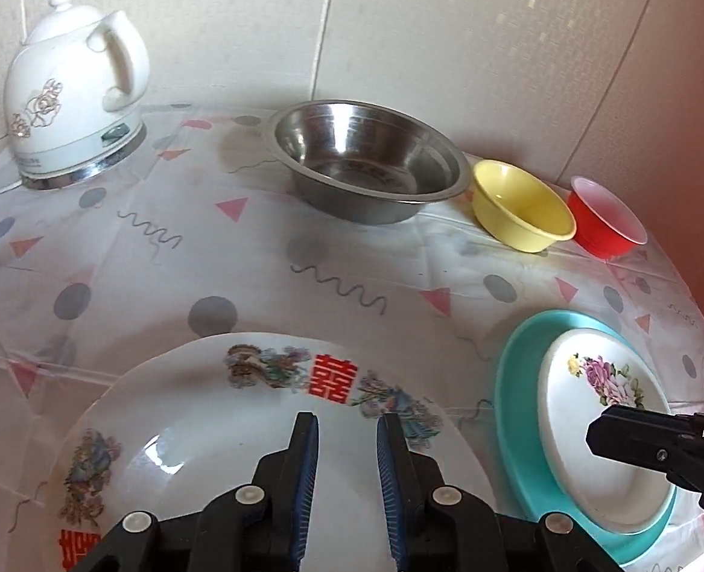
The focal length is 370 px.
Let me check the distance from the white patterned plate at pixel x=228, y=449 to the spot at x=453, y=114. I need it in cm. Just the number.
45.7
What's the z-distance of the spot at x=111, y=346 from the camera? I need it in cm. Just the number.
18.5
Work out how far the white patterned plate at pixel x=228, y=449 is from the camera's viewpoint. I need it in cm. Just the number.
15.8
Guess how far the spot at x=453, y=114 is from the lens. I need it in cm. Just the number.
43.8
